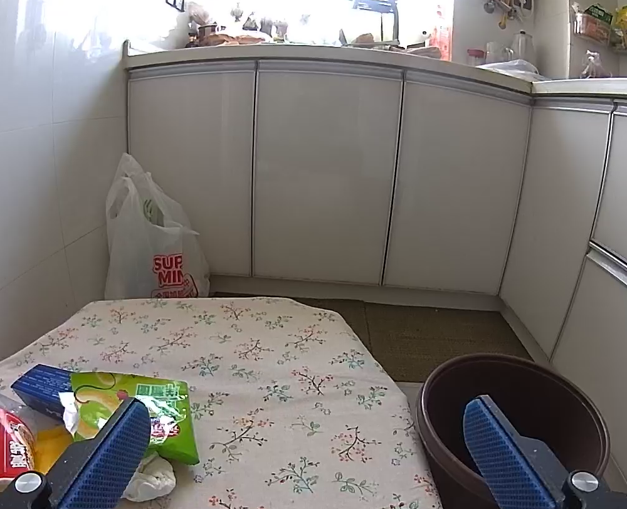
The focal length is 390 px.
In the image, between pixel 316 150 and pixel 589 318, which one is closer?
pixel 589 318

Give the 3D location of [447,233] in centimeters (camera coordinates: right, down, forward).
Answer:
(40.5, -6.9, 112.8)

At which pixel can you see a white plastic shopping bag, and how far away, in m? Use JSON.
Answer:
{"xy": [153, 243], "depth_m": 0.959}

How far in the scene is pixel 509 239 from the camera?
1.119 metres

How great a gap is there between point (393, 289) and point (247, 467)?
0.927 meters

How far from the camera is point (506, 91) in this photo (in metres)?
0.970

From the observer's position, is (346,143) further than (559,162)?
Yes

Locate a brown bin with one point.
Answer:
[516,419]

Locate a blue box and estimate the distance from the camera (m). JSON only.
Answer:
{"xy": [40, 381], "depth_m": 0.361}

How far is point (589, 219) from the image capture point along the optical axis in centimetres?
71.7

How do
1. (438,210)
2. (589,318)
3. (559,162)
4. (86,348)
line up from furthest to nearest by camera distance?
(438,210), (559,162), (589,318), (86,348)

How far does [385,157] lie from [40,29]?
3.123ft

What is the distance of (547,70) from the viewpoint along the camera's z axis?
4.149 feet

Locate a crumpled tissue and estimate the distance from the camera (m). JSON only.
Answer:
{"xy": [153, 478], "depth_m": 0.287}

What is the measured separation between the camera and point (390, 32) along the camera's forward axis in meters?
1.298

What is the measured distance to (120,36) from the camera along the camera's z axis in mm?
909

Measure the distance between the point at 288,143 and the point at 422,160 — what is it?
38.1cm

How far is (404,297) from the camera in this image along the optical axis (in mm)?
1215

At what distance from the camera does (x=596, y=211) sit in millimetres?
688

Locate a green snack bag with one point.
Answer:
(134, 393)

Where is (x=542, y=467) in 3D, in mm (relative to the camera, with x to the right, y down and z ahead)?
(53, 47, 67)

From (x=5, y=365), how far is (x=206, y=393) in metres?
0.338

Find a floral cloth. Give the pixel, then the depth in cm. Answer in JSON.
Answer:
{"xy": [310, 419], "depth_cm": 41.8}
